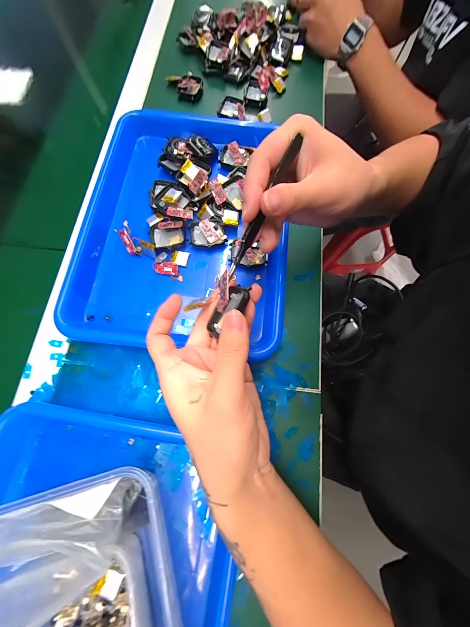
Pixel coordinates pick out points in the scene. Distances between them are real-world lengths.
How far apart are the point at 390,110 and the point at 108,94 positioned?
0.97 meters

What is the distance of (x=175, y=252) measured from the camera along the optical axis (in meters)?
0.29

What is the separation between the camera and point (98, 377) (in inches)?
10.12

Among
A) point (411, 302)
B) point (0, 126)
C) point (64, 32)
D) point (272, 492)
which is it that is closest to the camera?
point (272, 492)

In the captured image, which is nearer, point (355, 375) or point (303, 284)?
point (303, 284)

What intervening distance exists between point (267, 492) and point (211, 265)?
236 millimetres

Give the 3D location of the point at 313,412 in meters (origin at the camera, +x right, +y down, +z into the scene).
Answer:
(0.089, 0.112, 0.255)

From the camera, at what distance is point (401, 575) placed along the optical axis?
22.7cm

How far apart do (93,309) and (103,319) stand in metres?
0.02

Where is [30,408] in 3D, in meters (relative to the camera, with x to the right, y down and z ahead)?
(-0.202, 0.093, 0.222)

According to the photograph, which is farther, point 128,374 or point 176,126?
point 176,126

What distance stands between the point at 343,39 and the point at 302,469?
61.8 cm

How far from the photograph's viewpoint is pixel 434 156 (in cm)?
25.8

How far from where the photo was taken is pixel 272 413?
0.25m

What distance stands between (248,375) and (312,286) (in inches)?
6.43

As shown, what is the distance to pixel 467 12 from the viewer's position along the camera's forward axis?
1.112 ft

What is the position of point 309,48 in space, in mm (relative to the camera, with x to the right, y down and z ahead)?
(130, -462, 393)

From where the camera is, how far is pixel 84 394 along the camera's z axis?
250 millimetres

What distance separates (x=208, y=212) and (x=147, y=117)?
17.5cm

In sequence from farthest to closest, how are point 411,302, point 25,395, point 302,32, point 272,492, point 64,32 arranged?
1. point 64,32
2. point 302,32
3. point 411,302
4. point 25,395
5. point 272,492

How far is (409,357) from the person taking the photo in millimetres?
274

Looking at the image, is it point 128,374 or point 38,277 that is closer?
point 128,374

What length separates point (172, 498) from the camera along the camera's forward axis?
0.23m
